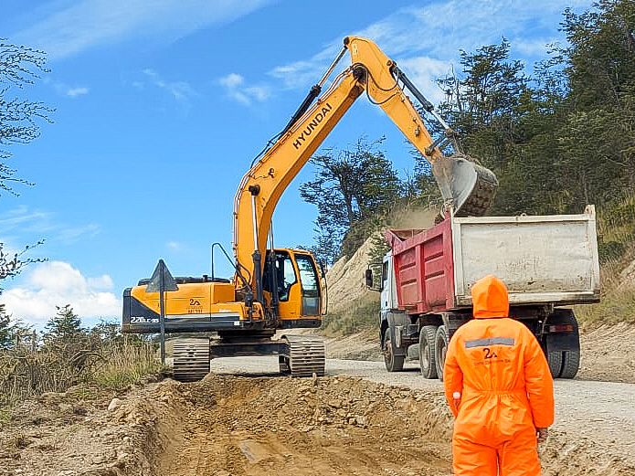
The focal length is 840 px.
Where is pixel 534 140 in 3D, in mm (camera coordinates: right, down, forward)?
(8373, -3765, 32348)

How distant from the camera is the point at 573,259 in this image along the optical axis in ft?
43.0

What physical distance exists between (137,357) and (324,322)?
2522 cm

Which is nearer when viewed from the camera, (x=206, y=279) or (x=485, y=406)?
(x=485, y=406)

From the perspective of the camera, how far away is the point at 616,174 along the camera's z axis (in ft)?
98.5

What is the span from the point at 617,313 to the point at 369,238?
2615 centimetres

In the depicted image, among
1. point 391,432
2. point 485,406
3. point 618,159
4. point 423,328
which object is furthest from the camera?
point 618,159

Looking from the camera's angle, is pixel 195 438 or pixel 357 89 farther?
pixel 357 89

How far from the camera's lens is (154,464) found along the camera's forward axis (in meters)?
8.84

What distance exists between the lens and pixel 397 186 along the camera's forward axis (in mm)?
49808

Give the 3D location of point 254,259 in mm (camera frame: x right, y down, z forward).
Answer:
(-1276, 425, 16940)

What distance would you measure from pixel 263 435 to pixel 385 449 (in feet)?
6.80

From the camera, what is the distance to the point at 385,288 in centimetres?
1932

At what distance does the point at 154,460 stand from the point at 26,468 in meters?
1.91

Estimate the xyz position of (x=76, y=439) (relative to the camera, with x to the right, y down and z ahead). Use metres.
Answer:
(-2.59, 2.17, 8.96)

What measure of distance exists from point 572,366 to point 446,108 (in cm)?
2864

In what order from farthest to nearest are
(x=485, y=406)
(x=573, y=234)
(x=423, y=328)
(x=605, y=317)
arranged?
(x=605, y=317) → (x=423, y=328) → (x=573, y=234) → (x=485, y=406)

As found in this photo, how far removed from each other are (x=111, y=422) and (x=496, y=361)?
632cm

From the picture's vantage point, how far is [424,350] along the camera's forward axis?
633 inches

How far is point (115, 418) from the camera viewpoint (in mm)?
10573

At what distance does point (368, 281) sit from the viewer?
1962 centimetres

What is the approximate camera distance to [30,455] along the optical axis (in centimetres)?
800

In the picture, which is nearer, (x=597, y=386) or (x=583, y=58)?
(x=597, y=386)
